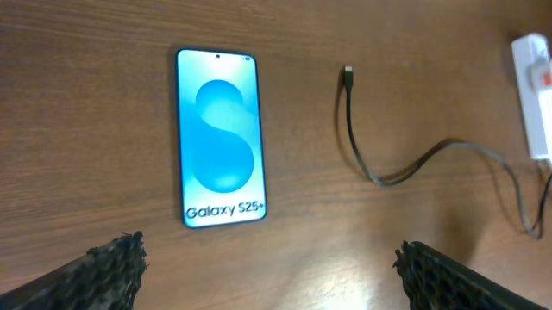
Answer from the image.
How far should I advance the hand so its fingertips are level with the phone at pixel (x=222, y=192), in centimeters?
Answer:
13.6 centimeters more.
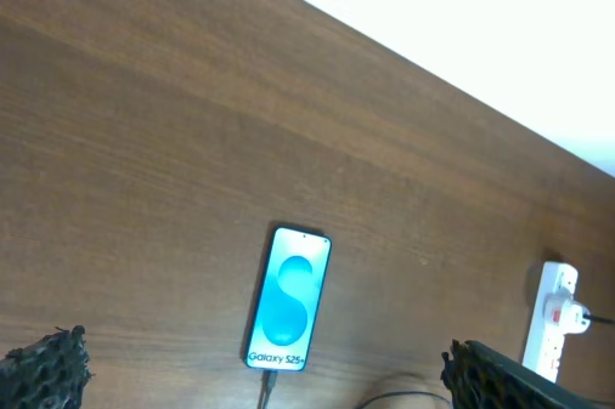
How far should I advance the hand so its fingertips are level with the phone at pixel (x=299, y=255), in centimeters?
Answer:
31.2 centimeters more.
